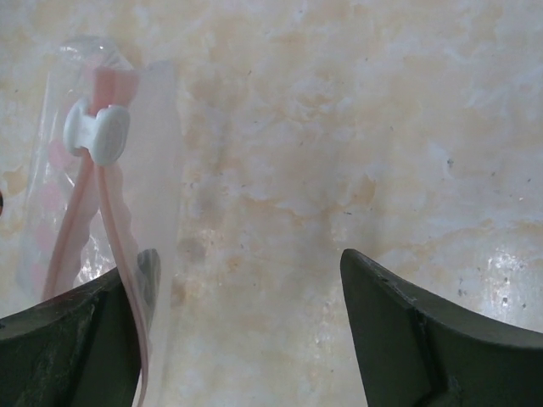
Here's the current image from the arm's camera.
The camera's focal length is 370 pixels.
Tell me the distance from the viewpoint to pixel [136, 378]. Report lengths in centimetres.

Approximately 11.5 cm.

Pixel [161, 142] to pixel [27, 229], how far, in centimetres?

~17.8 cm

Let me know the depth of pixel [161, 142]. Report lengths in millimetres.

Estimated at 316 mm.

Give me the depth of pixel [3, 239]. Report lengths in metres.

Roughly 0.372 m.

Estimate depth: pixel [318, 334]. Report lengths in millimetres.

About 262 mm.

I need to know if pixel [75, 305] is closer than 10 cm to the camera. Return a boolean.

true

